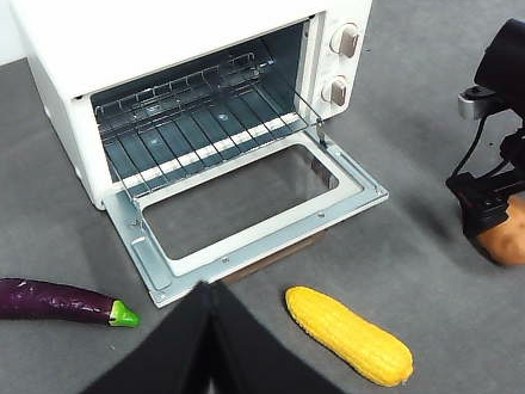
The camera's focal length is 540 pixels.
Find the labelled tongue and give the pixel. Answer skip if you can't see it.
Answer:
skip
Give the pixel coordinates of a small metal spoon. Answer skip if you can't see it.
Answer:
skip
